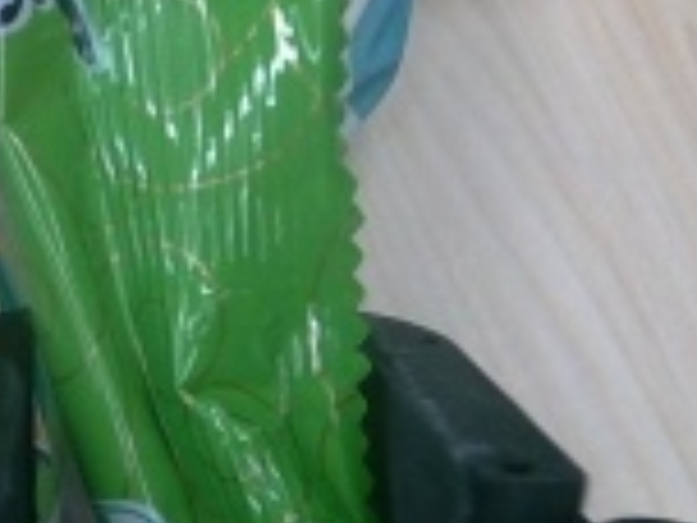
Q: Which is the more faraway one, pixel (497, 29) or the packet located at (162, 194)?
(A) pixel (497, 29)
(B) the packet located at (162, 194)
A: A
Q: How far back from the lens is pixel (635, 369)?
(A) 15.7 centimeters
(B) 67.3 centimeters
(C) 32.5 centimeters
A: C
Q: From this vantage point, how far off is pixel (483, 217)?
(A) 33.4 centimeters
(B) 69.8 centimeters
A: A
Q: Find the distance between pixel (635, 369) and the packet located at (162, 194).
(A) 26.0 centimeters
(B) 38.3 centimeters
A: A
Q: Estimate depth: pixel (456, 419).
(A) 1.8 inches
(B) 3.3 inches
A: B
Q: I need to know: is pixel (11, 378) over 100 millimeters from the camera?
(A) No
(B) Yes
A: A
